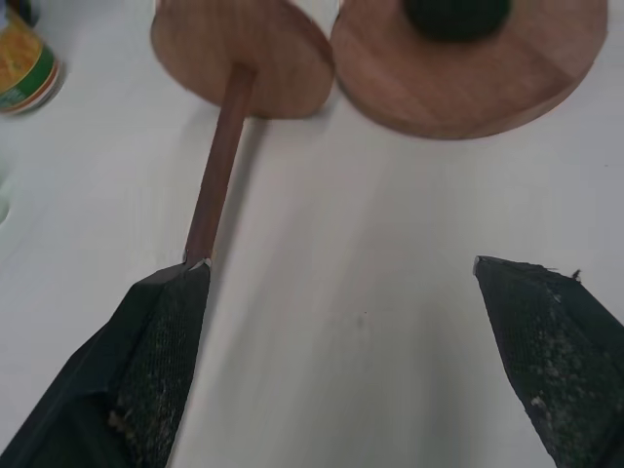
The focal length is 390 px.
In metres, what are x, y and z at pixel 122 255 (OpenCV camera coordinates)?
(-0.114, 0.013, 0.229)

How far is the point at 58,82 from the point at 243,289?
0.851ft

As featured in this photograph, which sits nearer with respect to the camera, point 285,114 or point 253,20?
point 253,20

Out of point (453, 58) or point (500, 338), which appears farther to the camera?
point (453, 58)

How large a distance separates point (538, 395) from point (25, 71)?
0.37 m

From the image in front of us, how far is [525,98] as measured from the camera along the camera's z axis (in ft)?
0.60

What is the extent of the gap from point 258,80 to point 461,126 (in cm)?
10.4

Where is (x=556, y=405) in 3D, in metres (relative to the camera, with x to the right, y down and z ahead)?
(0.045, 0.032, 0.070)

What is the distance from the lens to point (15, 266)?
0.25 metres

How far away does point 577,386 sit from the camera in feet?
0.21

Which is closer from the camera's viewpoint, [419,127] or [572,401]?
[572,401]

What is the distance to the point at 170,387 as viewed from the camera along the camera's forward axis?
0.07 m

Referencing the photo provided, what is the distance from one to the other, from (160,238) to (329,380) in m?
0.13

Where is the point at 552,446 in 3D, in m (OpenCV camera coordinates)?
(0.045, 0.040, 0.072)

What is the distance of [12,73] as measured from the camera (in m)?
0.28

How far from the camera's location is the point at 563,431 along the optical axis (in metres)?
0.07

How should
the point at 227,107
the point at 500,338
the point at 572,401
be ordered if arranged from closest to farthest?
1. the point at 572,401
2. the point at 500,338
3. the point at 227,107

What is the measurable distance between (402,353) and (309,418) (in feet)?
0.16

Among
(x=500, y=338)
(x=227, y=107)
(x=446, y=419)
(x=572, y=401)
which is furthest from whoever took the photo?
(x=227, y=107)

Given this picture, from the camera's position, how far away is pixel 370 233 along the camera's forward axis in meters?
0.19

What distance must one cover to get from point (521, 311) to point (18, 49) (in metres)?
0.36

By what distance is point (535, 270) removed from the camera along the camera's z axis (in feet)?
0.27

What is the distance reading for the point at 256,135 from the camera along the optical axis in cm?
23.6
